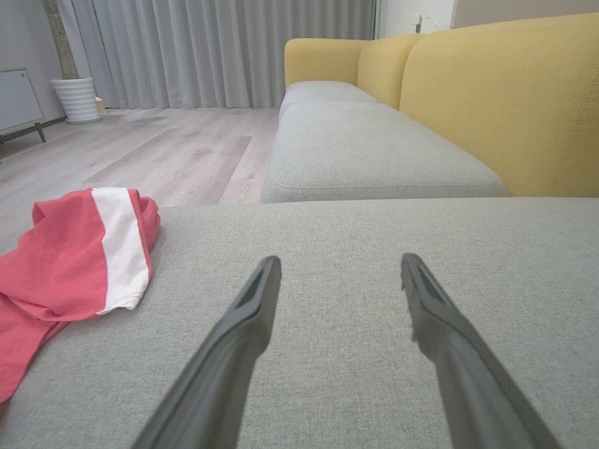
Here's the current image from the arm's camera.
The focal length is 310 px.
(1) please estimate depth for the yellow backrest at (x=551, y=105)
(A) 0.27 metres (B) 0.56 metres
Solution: B
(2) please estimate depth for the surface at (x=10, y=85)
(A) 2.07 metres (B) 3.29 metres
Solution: A
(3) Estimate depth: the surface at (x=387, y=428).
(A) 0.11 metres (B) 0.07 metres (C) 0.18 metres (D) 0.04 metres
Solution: C
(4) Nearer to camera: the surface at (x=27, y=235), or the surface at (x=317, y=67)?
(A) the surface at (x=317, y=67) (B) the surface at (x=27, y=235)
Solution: B
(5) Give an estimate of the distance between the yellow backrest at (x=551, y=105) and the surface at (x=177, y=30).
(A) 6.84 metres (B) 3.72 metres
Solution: B
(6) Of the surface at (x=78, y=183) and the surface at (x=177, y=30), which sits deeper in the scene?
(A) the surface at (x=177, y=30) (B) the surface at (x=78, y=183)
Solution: A
